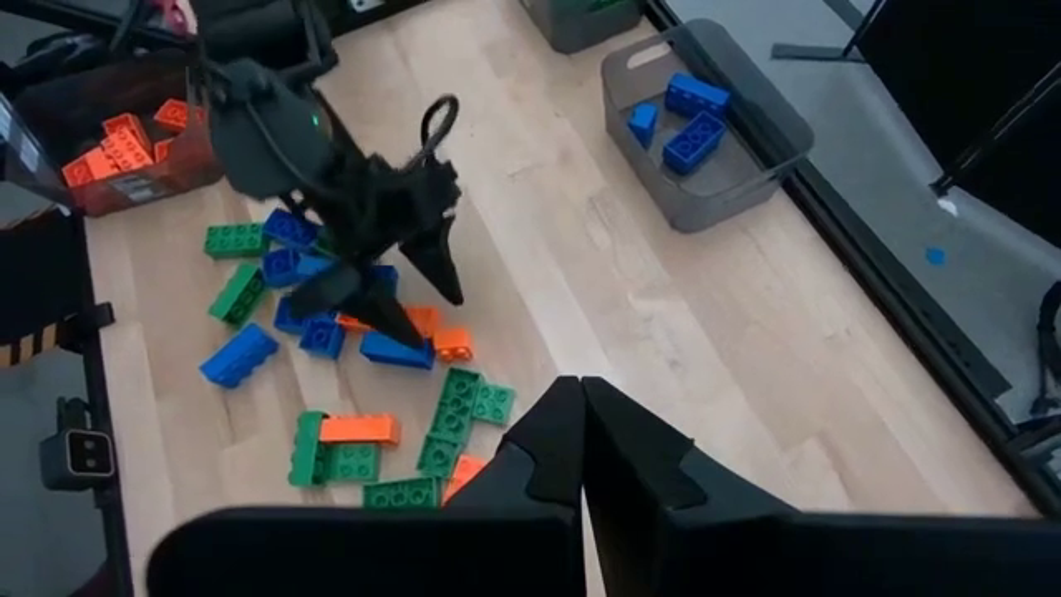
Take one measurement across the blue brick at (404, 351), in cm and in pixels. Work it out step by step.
True size ≈ 7.0 cm
Edges: (360, 345), (432, 355)
Size in the image = sqrt((432 - 360)^2 + (355 - 345)^2) = 73 px
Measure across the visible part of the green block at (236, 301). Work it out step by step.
True size ≈ 6.0 cm
Edges: (223, 321), (258, 270)
Size in the image = sqrt((258 - 223)^2 + (321 - 270)^2) = 62 px
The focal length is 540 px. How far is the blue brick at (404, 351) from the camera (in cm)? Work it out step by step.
Depth = focal length * true size / size in the image = 540 * 7.0 / 73 = 51.8 cm
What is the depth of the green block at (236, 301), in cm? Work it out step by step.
Depth = focal length * true size / size in the image = 540 * 6.0 / 62 = 52.3 cm
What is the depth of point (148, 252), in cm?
59.9
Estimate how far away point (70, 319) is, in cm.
56.7
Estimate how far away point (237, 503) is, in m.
0.485
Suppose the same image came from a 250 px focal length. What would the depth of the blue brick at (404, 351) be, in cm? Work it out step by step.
Depth = focal length * true size / size in the image = 250 * 7.0 / 73 = 24.0 cm
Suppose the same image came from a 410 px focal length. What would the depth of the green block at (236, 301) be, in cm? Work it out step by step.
Depth = focal length * true size / size in the image = 410 * 6.0 / 62 = 39.7 cm
